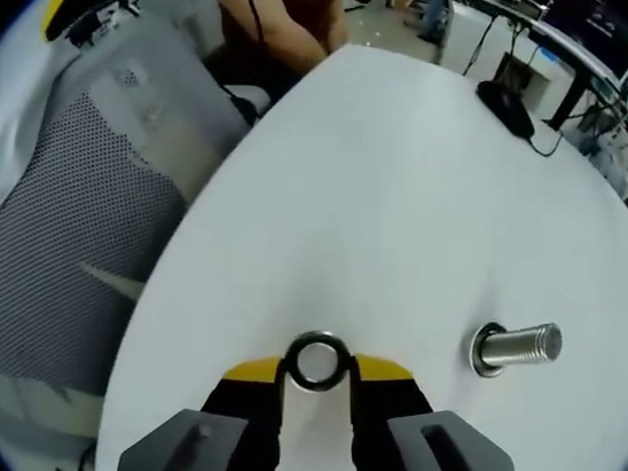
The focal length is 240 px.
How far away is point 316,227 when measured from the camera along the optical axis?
0.543 ft

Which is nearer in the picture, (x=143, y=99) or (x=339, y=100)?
(x=143, y=99)

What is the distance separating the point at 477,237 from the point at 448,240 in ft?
0.091

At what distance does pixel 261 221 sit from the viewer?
0.558ft

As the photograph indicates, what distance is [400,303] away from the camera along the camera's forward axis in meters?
0.140

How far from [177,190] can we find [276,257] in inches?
5.17

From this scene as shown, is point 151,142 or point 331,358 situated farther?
point 151,142

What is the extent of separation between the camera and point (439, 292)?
0.461 ft

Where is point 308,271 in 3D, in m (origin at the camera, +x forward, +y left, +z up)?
(0.152, 0.003, -0.022)

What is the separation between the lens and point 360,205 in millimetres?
172

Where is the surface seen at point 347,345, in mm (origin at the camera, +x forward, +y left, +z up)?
(131, -20, -64)

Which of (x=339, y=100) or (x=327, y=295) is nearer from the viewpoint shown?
(x=327, y=295)

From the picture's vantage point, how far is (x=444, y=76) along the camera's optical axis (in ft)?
0.892

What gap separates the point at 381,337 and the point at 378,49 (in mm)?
420

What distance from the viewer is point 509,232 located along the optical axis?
0.157m

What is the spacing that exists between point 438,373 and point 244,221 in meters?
0.166

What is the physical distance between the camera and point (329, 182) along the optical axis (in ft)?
0.598

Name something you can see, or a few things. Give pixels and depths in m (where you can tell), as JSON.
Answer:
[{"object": "upright bolt", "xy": [519, 345]}, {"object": "washer", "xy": [316, 340], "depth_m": 0.127}]
